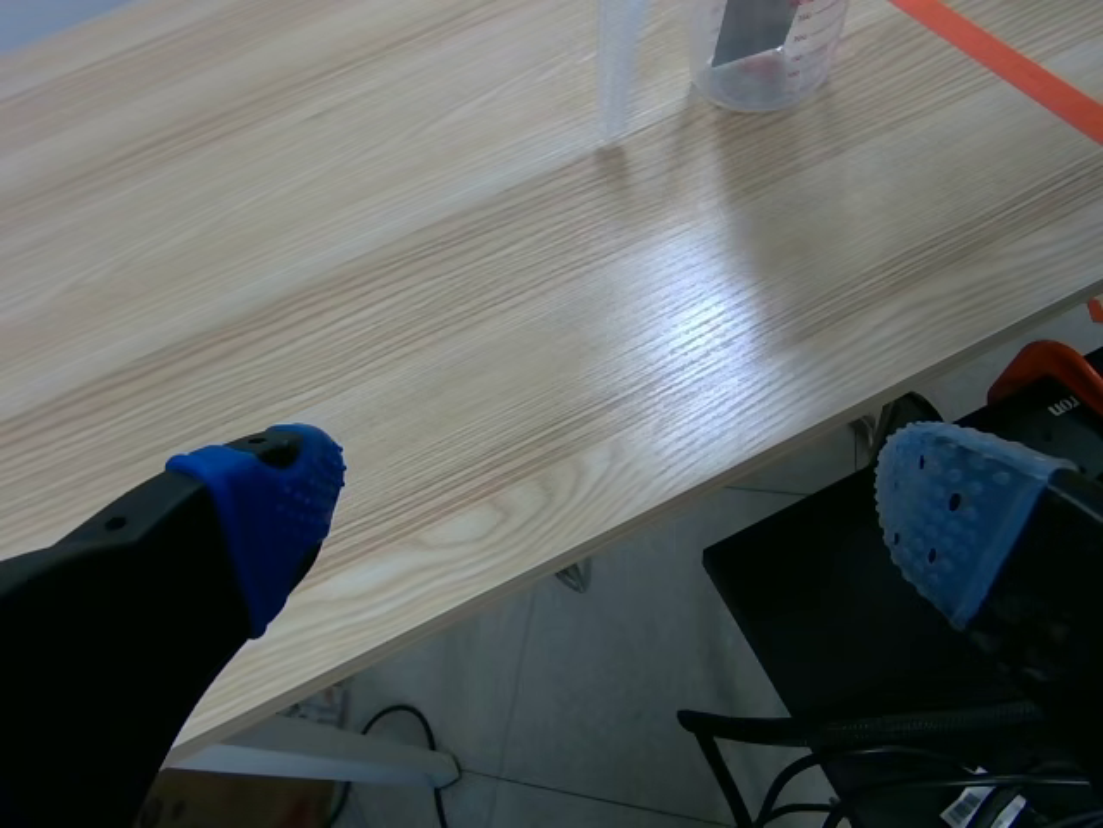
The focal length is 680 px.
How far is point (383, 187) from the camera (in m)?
0.39
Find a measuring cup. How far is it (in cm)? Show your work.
Pixel: (760, 52)
Edges: (691, 56), (831, 56)
Apparent size = 831 − 691 = 140 px
Actual size ≈ 6.9 cm
Depth = focal length × actual size / apparent size = 680 × 6.9 / 140 = 33.5 cm
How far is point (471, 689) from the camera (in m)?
0.95
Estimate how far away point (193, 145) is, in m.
0.44
